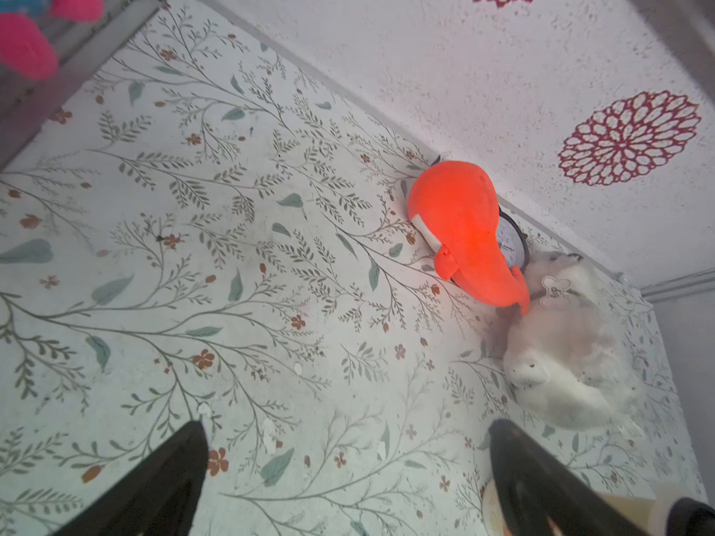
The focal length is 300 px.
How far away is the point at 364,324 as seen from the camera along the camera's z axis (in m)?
0.33

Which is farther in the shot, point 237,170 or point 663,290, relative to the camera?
point 663,290

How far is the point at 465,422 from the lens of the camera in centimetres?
35.4

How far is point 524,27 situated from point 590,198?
35.3cm

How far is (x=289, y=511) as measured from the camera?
0.817ft

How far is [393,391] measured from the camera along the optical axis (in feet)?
1.07

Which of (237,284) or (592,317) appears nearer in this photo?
(237,284)

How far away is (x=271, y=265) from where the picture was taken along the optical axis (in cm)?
30.8

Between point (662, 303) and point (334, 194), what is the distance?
0.89 m

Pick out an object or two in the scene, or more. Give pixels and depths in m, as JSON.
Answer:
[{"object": "orange plush", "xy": [459, 222], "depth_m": 0.361}]

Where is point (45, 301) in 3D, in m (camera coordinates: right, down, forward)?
(-0.231, 0.023, 0.221)

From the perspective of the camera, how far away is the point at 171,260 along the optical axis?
0.879 feet

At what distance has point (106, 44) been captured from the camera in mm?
304

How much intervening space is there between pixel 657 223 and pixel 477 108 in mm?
464

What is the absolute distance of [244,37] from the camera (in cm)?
39.0

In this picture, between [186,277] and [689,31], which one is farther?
[689,31]

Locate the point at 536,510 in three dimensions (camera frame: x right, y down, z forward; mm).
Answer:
(49, 62, 83)

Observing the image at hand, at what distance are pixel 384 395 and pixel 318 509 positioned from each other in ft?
0.36
